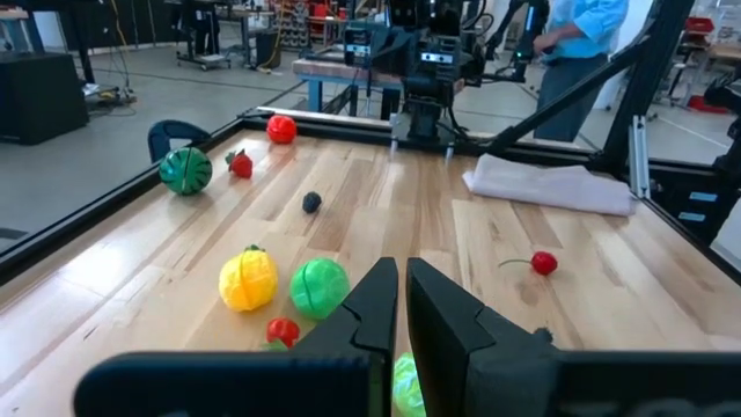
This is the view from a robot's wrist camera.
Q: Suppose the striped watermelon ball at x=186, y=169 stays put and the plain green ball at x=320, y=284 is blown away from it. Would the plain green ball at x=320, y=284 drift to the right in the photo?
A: Yes
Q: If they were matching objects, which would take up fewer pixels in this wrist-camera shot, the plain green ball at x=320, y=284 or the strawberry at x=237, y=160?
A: The strawberry
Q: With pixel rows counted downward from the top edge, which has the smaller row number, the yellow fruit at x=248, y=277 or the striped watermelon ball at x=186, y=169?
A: The striped watermelon ball
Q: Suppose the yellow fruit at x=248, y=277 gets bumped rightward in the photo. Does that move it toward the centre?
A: Yes
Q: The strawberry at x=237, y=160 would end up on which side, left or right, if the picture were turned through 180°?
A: Right
